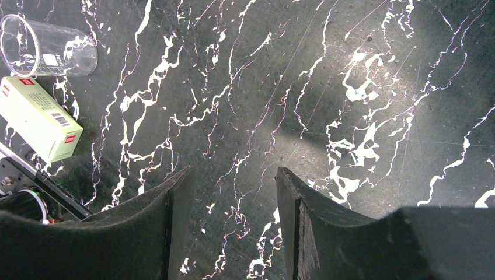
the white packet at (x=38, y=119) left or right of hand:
left
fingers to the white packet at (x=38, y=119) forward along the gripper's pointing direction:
145 mm
